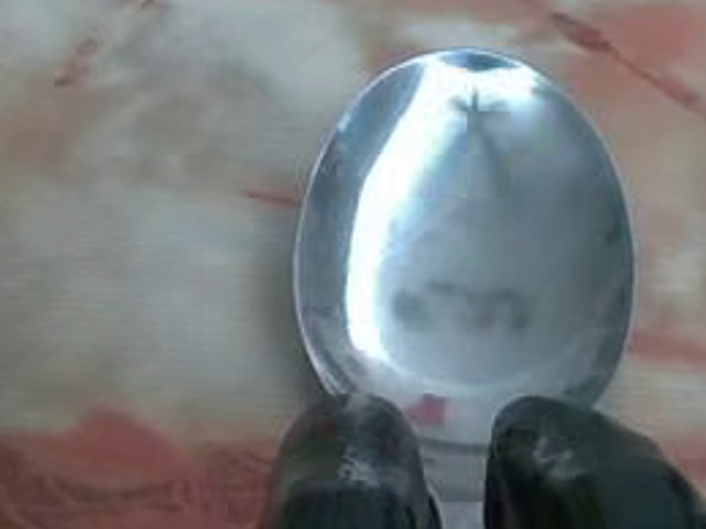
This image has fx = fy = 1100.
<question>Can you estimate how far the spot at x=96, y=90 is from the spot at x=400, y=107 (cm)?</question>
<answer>4.8</answer>
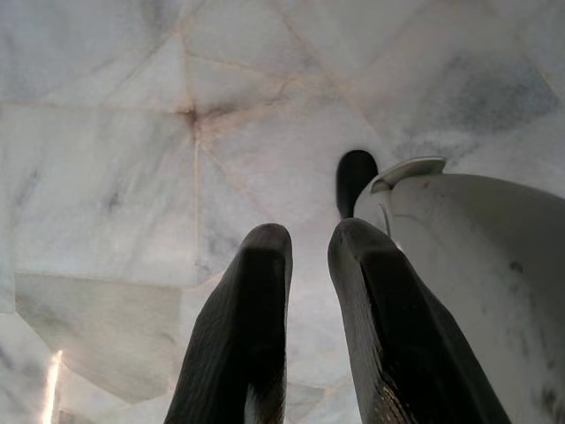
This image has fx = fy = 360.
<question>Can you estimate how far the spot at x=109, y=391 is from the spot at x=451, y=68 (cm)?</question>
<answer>91.0</answer>
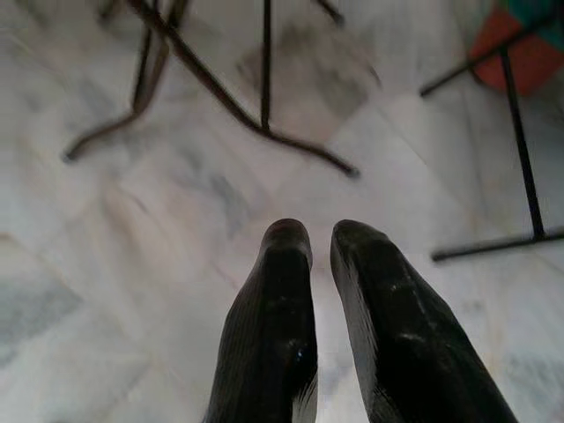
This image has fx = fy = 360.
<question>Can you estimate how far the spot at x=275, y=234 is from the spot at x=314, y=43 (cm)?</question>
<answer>92.5</answer>
